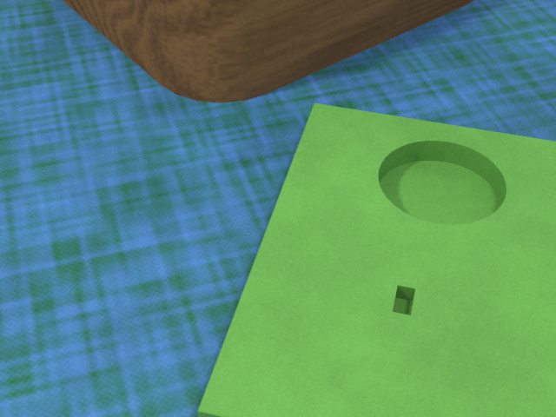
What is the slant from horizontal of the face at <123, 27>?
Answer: ~90 degrees
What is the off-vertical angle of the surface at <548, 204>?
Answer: ~90 degrees
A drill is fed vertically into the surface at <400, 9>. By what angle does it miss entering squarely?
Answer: ~90 degrees
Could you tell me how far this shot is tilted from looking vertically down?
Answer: ~47 degrees
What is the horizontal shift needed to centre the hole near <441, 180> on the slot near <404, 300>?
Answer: ~3 inches
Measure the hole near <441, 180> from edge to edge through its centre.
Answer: ~2 inches
